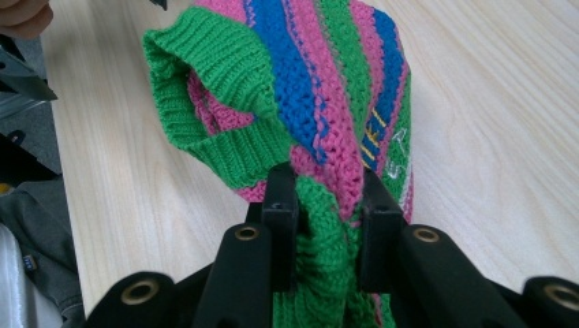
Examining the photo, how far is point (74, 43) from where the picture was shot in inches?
10.47

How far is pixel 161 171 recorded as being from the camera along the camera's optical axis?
20.3cm

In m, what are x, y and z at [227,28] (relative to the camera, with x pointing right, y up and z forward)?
(-0.020, 0.043, 0.094)

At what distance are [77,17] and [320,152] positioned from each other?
0.317 m

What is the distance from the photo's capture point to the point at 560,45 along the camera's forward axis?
0.613ft

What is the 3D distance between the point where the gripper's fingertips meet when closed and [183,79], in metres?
0.067

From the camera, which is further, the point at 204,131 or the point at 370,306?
the point at 204,131

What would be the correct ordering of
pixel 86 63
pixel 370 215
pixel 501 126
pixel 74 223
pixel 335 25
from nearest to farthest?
1. pixel 370 215
2. pixel 335 25
3. pixel 501 126
4. pixel 74 223
5. pixel 86 63

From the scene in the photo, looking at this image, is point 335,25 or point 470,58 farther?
point 470,58

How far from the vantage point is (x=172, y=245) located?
183 mm

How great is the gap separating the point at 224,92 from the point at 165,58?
1.46 inches

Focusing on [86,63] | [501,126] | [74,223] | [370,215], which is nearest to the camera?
[370,215]

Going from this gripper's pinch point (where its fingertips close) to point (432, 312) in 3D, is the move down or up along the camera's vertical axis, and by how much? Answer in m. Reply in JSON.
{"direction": "down", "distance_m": 0.019}

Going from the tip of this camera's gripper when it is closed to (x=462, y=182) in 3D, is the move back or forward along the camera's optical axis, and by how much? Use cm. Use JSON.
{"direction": "forward", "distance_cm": 5.5}

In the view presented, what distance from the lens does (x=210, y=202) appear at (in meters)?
0.189

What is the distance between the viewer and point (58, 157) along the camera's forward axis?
108.3cm

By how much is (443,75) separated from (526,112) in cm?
5.2

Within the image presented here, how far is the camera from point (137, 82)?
0.236 metres

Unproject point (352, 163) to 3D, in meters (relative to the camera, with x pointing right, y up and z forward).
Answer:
(0.018, 0.000, 0.082)

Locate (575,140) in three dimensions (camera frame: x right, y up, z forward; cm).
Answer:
(16.0, 1.3, 16.5)

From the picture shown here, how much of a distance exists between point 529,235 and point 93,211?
0.860ft

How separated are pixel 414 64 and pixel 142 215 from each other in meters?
0.207

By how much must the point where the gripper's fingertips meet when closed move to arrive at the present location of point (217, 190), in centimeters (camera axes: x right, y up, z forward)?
(-5.5, -1.1, 7.8)

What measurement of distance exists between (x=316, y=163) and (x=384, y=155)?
0.126 feet

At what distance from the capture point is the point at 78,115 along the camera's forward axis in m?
0.234

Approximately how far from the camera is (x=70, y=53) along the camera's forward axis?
262mm

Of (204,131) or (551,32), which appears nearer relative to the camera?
(204,131)
